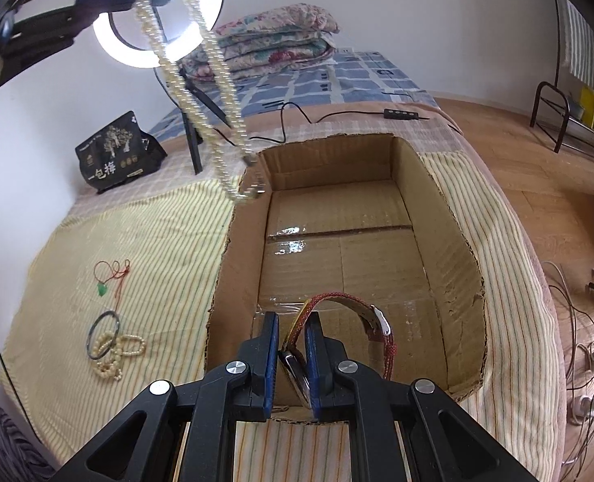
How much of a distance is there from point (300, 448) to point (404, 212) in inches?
9.36

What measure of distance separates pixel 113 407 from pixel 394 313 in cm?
29.8

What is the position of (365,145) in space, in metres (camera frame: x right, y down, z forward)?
(0.078, -0.108, 0.262)

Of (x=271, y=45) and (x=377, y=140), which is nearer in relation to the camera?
(x=377, y=140)

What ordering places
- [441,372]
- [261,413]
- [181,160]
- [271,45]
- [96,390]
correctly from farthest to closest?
1. [271,45]
2. [181,160]
3. [96,390]
4. [441,372]
5. [261,413]

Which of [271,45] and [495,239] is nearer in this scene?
[495,239]

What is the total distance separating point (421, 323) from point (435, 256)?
2.25 inches

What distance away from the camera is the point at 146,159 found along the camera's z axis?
44.9cm

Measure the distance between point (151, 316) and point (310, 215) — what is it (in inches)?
8.21

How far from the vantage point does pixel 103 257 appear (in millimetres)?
321

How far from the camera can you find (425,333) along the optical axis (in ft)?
0.54

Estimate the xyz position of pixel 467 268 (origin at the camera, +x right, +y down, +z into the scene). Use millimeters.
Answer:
(118, 17, 143)

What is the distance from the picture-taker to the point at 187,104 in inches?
3.14

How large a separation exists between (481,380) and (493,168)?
40.84 inches

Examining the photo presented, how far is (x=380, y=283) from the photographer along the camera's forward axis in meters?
0.21

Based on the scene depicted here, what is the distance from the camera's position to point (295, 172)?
0.29 meters

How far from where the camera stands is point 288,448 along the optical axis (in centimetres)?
13.6

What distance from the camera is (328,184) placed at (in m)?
0.30

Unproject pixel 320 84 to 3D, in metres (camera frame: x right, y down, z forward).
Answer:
(0.077, -0.508, 0.693)

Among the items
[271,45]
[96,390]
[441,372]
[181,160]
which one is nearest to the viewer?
[441,372]

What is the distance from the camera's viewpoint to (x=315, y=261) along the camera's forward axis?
0.23m

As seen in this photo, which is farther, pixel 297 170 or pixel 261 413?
pixel 297 170

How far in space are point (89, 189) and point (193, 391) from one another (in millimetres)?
781
